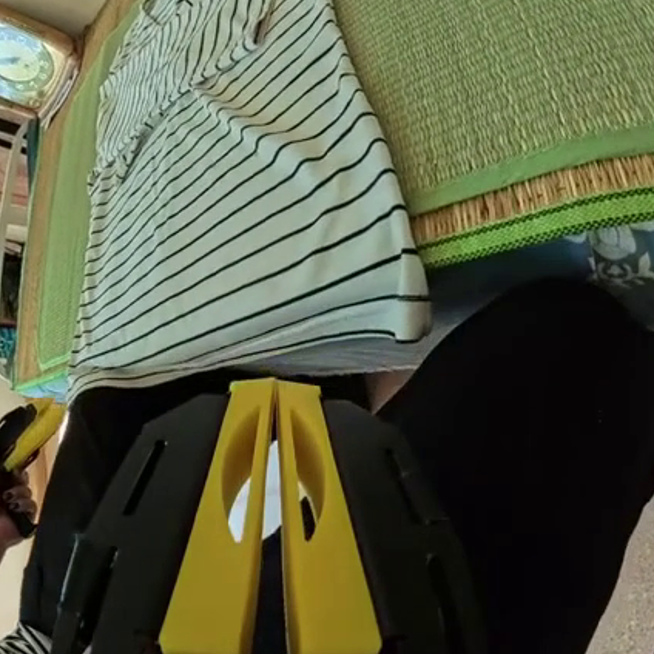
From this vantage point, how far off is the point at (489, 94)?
20.3 cm
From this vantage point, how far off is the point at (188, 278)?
37.5 cm
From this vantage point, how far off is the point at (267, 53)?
35.3 cm
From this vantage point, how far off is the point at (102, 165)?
62.4 cm
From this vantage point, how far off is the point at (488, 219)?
19.9 cm
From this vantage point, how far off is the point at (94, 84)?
78.5 cm
